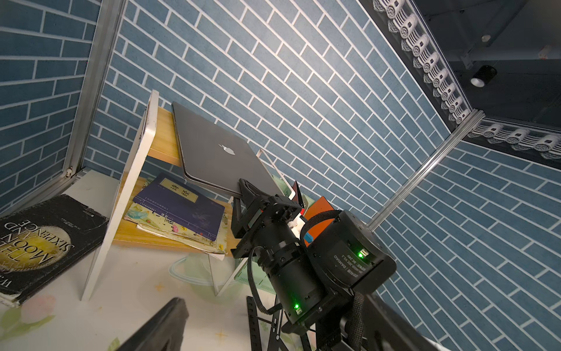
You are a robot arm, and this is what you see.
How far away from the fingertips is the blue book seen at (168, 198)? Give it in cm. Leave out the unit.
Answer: 43
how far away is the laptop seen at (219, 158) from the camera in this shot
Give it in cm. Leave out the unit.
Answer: 29
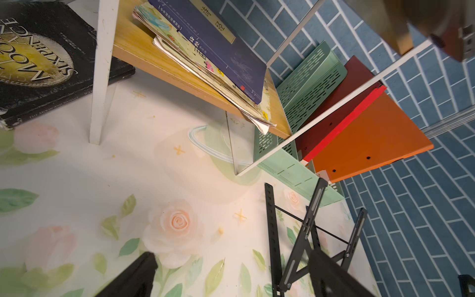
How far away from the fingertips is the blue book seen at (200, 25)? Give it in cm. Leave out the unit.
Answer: 27
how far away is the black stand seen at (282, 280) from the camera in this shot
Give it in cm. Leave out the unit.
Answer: 33
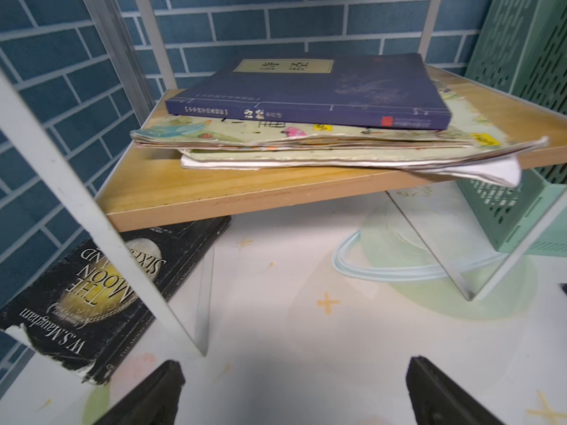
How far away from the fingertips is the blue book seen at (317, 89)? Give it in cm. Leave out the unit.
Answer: 16
